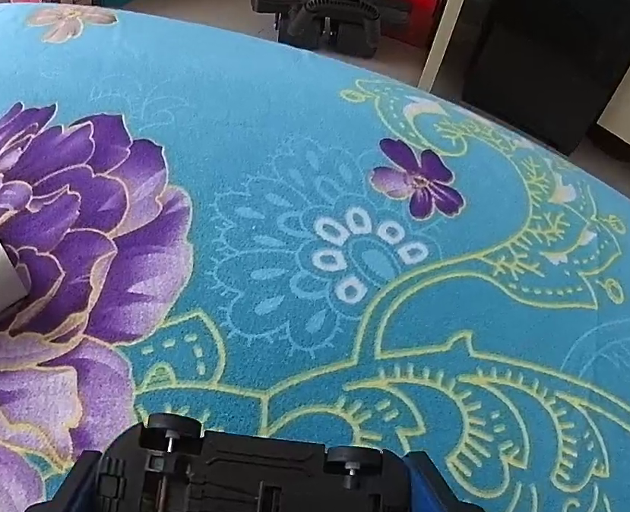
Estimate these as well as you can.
[request] In the actual world, the surface at x=272, y=413 is how far from the surface at x=170, y=304? Measure in m. Round it. Leave out the unit.
[reply] 0.05
[request] Which is farther from the spot the photo was taken from, the surface at x=300, y=497 or the surface at x=617, y=476?
[reply] surface at x=617, y=476
[request] i need the depth for the surface at x=542, y=469
Measure in m. Round it. Leave out the unit.
[reply] 0.14
[request] Checking: how far is the surface at x=194, y=90 from my camera right now? Measure in m. Round it. Leave out the unit.
[reply] 0.23
[request] How far away does the surface at x=170, y=304 sit from the point where this was shot? Measure in m. Round it. Leave out the unit.
[reply] 0.16
[request] please estimate depth for the surface at x=272, y=413
Measure in m. Round it. Leave out the unit.
[reply] 0.14
[request] Report the depth value at the surface at x=176, y=361. Measure in m. Round it. Leave out the unit.
[reply] 0.14
[request] Estimate how far the surface at x=194, y=90 lies from the surface at x=617, y=476 in the physical scene. Measure in m. Round it. Leave out the unit.
[reply] 0.27
